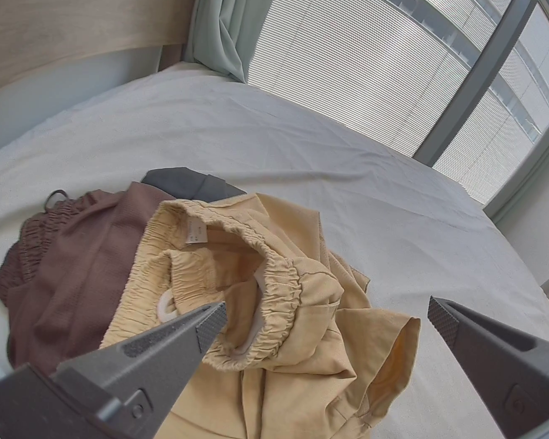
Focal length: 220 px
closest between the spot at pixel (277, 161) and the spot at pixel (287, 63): The spot at pixel (277, 161)
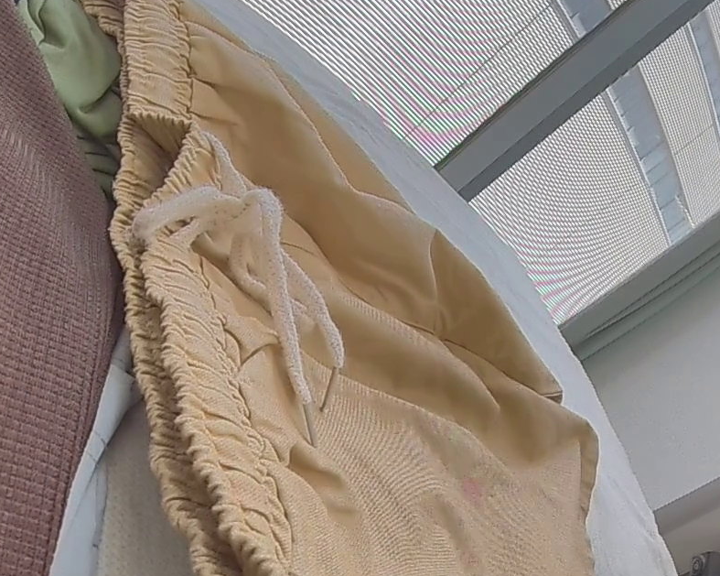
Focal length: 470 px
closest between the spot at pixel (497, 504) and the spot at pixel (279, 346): The spot at pixel (279, 346)
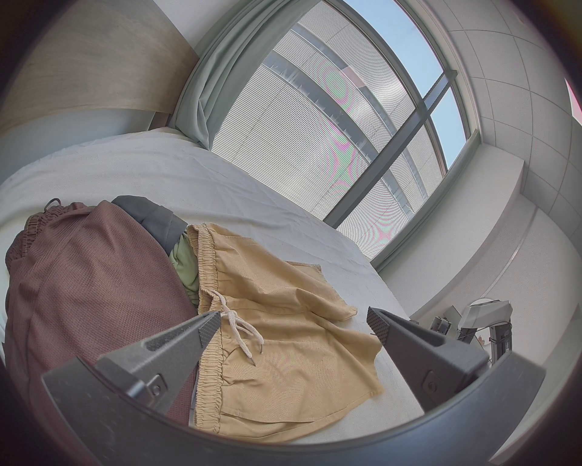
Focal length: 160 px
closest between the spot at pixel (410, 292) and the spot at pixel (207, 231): The spot at pixel (207, 231)
